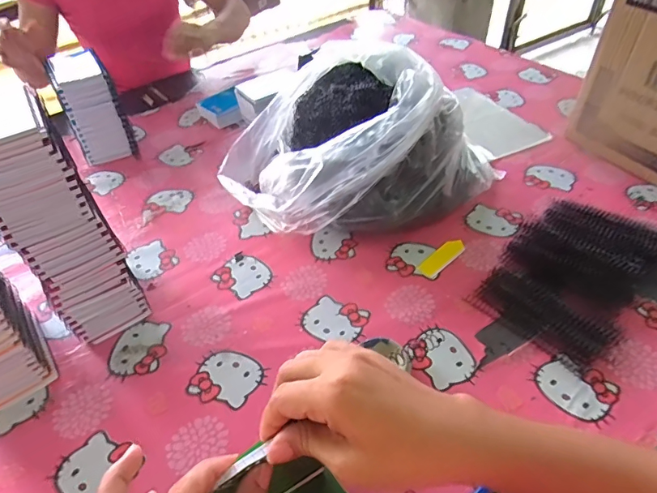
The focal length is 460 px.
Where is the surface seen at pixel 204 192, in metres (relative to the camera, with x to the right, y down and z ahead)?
(-0.224, -0.097, 0.827)

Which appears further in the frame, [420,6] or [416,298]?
[420,6]

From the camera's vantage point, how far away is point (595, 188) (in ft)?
2.59

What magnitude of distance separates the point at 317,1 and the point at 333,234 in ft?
5.70

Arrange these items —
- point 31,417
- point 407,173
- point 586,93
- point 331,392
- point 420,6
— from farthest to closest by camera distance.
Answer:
point 420,6 → point 586,93 → point 407,173 → point 31,417 → point 331,392

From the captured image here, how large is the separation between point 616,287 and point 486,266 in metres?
0.16

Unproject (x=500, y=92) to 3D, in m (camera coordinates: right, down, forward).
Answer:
(0.395, -0.354, 1.079)

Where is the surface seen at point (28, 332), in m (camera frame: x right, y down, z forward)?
(-0.383, 0.109, 0.581)

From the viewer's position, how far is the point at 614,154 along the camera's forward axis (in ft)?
2.77

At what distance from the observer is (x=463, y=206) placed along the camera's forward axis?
0.76m

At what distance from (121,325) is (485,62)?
1.09 metres

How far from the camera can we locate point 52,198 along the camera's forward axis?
490 millimetres

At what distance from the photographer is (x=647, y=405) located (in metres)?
0.52

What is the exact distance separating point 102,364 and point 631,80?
0.92 m

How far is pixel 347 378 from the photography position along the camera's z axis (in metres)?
0.25

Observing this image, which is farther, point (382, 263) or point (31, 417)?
point (382, 263)

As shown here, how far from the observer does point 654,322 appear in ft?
1.95

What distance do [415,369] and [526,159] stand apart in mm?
519

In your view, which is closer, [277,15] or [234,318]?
[234,318]

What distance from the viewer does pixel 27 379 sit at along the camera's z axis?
53.8 cm

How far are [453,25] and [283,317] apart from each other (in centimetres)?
210.8

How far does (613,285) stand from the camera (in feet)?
2.05

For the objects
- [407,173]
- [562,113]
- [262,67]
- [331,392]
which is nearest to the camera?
[331,392]
